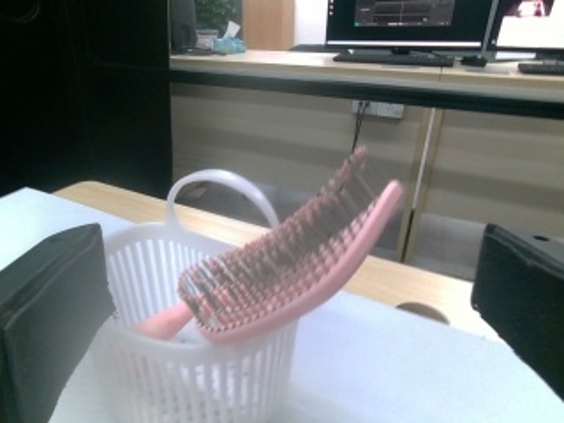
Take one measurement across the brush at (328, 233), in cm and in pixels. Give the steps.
Physical span ≈ 11.0 cm
Edges: (197, 326), (399, 183)
Span in the image = √((399 - 197)² + (326 - 183)²) = 247 px
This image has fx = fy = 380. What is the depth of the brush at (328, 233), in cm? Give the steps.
Depth = focal length × physical span / span in the image = 380 × 11.0 / 247 = 16.9 cm
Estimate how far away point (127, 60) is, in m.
1.290
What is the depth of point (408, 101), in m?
0.929
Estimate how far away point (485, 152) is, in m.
1.236
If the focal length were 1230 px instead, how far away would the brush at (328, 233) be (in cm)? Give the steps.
Depth = focal length × physical span / span in the image = 1230 × 11.0 / 247 = 54.8 cm
